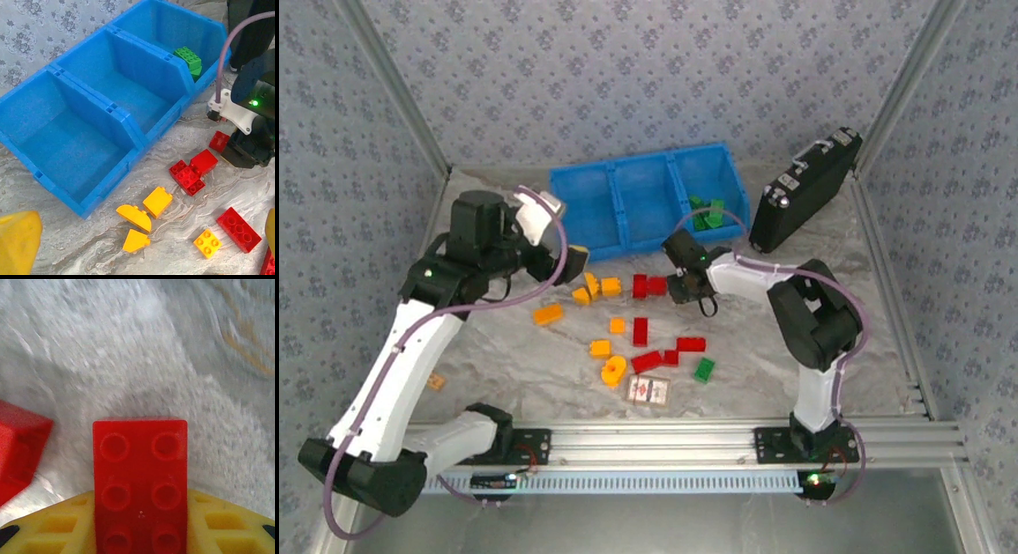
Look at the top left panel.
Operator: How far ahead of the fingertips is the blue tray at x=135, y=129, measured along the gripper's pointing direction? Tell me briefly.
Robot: Approximately 27.3 cm.
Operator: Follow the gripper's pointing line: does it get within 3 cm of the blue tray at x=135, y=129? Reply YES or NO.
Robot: NO
